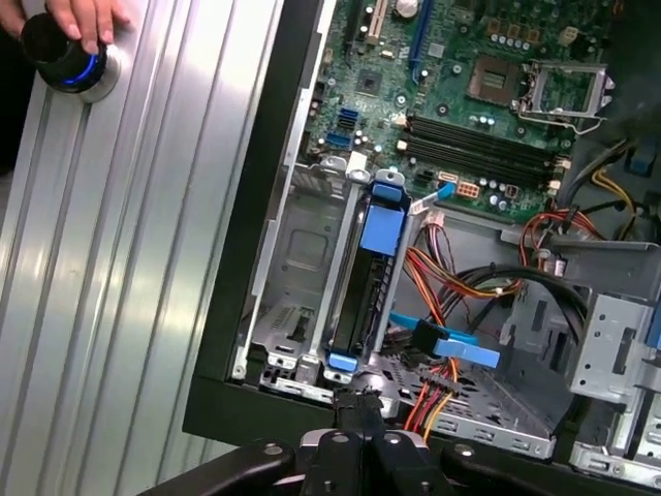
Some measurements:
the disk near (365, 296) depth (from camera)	9.9 in.
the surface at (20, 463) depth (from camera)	16.7 in.
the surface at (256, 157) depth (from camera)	9.0 in.
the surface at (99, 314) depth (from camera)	16.4 in.
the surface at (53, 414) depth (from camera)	16.6 in.
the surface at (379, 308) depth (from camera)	10.0 in.
